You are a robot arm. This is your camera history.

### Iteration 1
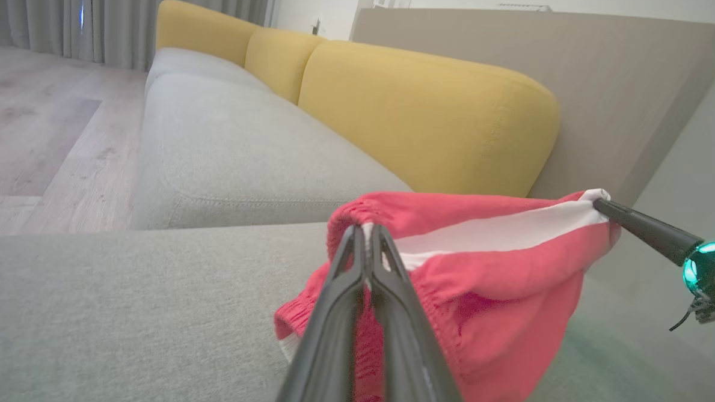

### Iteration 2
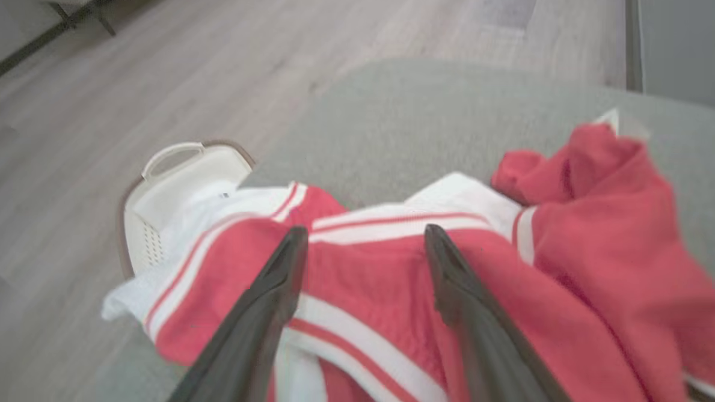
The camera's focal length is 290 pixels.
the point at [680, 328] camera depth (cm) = 8
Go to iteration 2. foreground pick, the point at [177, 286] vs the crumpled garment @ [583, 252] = crumpled garment @ [583, 252]
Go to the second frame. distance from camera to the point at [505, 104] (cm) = 23
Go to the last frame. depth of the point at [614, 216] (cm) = 10
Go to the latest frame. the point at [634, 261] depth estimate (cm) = 9
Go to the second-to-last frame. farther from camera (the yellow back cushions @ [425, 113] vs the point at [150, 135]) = yellow back cushions @ [425, 113]
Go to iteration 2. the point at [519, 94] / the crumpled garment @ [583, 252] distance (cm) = 18
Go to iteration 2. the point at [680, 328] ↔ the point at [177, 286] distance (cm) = 20
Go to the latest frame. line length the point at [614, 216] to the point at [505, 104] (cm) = 15
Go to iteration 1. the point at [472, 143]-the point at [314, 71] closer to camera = point at [472, 143]
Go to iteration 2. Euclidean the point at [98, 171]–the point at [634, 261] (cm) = 108
